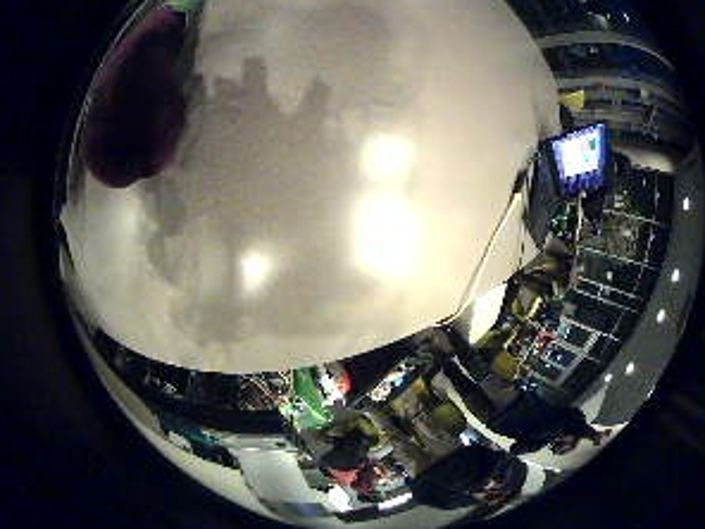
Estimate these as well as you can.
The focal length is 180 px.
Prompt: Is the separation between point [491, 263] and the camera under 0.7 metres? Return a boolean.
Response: true

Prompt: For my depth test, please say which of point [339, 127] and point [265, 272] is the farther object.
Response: point [265, 272]

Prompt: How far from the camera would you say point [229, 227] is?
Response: 0.128 metres

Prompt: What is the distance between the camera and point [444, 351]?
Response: 1.545 metres

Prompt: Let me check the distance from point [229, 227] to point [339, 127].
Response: 0.122 metres

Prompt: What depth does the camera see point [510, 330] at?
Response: 1.984 metres

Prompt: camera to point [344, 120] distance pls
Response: 0.118 metres

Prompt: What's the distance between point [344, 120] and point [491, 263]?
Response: 0.365 metres

